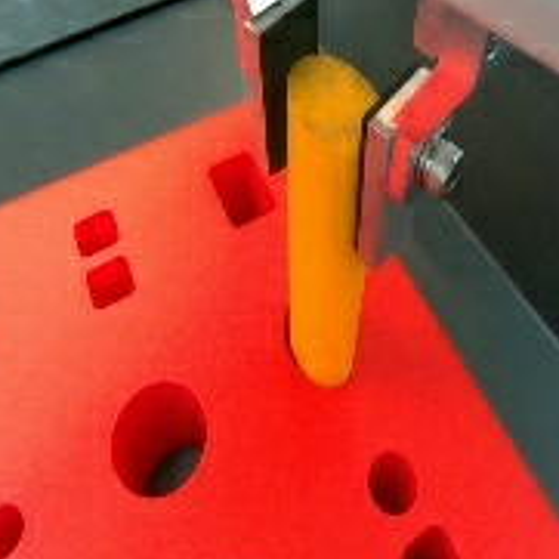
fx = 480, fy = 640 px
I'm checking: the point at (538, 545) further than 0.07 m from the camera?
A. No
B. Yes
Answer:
B
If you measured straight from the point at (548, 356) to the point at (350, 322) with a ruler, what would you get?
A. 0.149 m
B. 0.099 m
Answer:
A
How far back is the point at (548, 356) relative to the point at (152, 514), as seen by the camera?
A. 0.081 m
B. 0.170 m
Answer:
A
